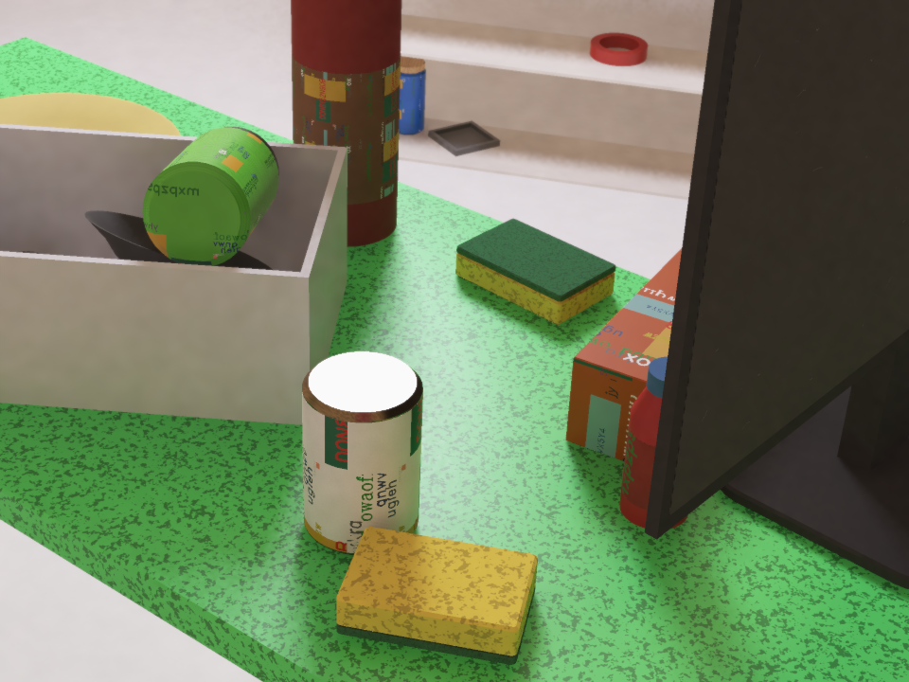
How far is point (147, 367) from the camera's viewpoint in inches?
43.70

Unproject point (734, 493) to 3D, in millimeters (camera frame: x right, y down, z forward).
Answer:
(186, 102, 1067)

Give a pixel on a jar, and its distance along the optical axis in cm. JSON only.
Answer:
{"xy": [211, 196], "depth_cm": 108.0}

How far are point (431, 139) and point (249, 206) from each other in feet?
7.140

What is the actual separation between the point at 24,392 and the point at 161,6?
2840 millimetres

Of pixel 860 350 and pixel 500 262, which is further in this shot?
pixel 500 262

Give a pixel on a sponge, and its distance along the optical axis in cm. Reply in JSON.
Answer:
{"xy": [437, 595], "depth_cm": 93.9}

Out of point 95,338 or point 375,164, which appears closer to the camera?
point 95,338

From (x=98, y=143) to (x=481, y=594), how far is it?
511 mm

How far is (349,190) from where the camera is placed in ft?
4.319

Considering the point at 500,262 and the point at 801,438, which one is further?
the point at 500,262

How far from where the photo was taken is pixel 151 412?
1.130 meters

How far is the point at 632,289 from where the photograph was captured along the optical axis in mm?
1304

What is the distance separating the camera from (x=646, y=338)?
3.638 feet

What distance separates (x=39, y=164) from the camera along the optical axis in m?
1.251

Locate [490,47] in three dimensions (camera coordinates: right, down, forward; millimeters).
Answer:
(68, -563, 3088)

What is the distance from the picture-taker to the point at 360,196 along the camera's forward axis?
132.2 centimetres

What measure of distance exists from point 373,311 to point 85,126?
0.413m

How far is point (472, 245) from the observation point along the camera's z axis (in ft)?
4.260
